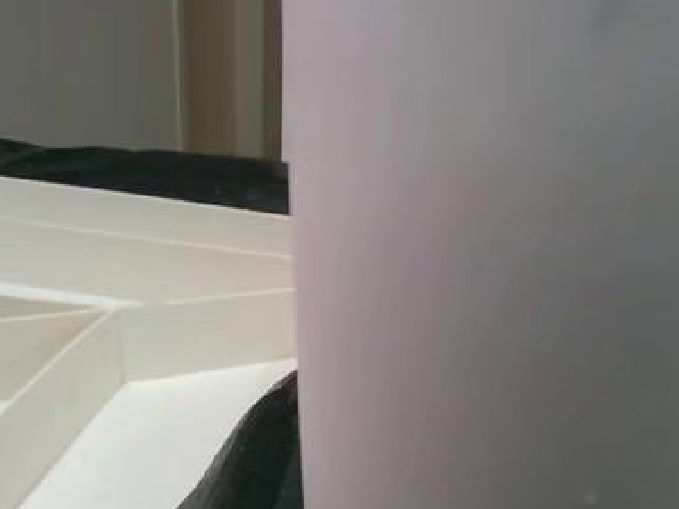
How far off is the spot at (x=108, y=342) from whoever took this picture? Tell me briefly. Close to 29.7 cm.
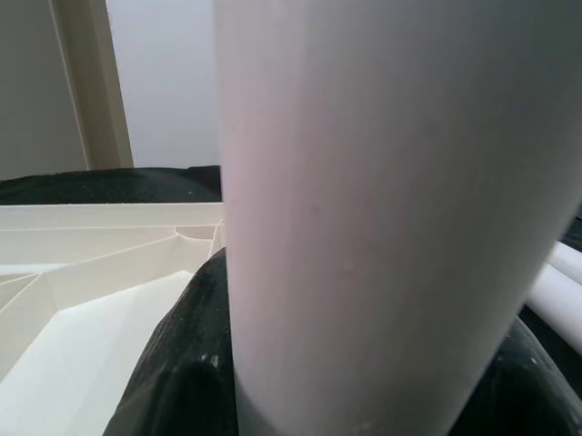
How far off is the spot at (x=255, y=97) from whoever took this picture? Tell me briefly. Close to 4.7 cm.
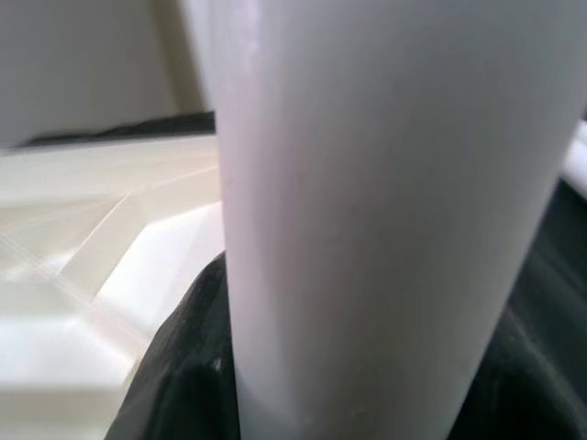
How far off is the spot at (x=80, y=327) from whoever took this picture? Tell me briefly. Close to 22.5 cm.
